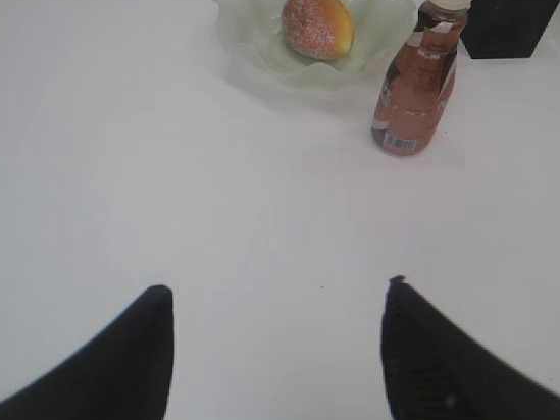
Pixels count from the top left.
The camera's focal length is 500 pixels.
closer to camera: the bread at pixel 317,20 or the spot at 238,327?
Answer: the spot at 238,327
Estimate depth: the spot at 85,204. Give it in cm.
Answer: ~41.2 centimetres
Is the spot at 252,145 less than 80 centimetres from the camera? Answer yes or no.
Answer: yes
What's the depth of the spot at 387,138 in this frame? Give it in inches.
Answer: ~17.9 inches
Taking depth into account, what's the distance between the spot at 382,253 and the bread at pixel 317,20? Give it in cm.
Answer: ~24.6 centimetres
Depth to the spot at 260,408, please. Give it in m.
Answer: ~0.329 metres
